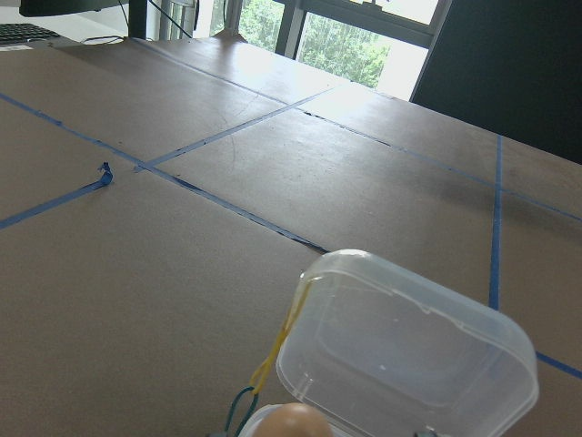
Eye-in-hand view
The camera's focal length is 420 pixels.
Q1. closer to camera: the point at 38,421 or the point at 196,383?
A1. The closer one is the point at 38,421.

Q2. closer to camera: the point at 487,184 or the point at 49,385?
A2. The closer one is the point at 49,385.

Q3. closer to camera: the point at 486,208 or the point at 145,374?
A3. The closer one is the point at 145,374.

